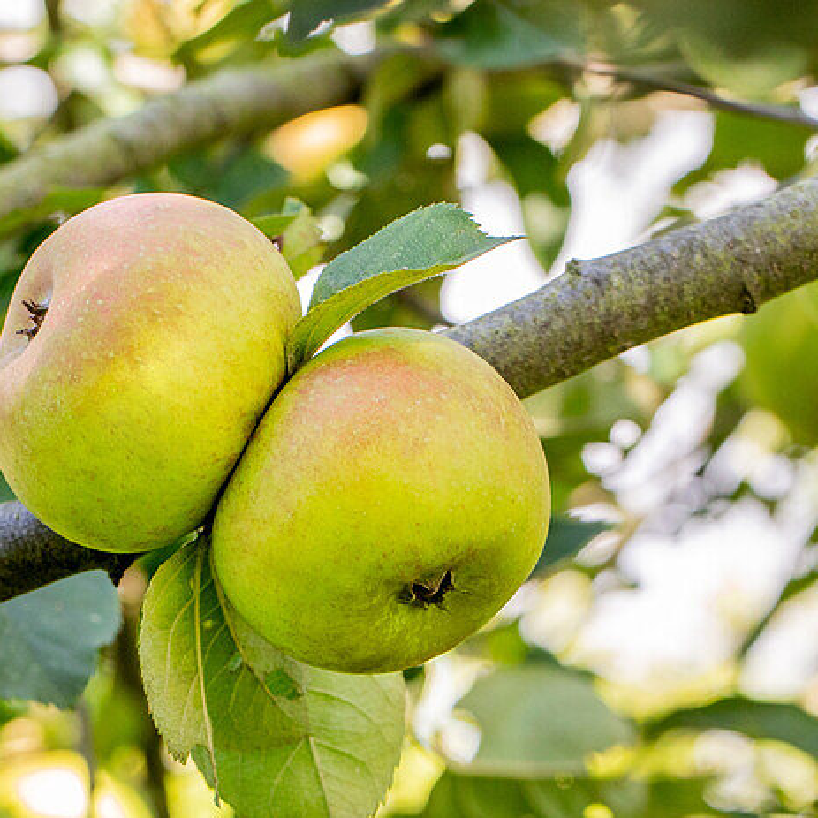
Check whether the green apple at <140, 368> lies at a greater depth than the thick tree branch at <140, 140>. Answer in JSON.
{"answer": false}
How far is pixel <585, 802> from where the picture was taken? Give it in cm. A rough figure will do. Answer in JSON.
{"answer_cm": 64}
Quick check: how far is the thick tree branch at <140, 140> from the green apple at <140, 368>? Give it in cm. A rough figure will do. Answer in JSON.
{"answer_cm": 29}
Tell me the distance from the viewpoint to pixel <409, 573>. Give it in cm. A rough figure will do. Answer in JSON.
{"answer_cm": 37}
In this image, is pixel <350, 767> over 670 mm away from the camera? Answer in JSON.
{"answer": false}
